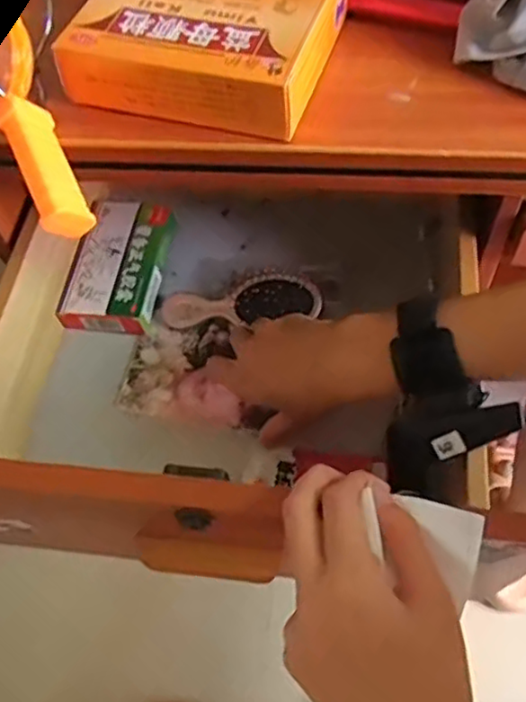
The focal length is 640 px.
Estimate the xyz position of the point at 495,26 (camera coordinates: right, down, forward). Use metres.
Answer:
(0.133, -0.185, 0.361)

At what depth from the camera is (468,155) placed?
354 mm

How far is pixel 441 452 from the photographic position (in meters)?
0.378

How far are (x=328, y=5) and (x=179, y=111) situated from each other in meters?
0.109

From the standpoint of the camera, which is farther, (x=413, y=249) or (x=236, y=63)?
(x=413, y=249)

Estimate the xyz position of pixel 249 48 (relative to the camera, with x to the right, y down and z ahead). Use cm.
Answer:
(-0.7, -16.8, 35.3)

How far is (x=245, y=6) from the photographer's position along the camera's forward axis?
1.215 feet

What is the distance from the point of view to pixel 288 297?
0.529m

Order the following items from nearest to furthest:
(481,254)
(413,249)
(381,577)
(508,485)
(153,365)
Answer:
(381,577), (481,254), (153,365), (413,249), (508,485)

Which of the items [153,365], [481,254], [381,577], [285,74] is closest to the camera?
[381,577]

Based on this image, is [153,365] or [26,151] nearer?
[26,151]

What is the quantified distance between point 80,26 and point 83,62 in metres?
0.023

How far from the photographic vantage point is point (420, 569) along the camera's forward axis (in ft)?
0.955

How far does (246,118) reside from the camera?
359 mm

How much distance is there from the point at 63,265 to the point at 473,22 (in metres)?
0.374

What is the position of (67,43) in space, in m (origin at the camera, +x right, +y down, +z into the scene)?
(-0.112, -0.176, 0.364)

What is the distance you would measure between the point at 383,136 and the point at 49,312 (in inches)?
12.63

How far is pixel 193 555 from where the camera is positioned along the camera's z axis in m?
0.416

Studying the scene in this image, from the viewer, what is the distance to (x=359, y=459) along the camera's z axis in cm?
48.8

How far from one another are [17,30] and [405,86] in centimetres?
22.8

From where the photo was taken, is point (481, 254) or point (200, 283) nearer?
point (481, 254)

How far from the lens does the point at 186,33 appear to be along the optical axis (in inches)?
14.23

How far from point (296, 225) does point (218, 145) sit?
246 mm
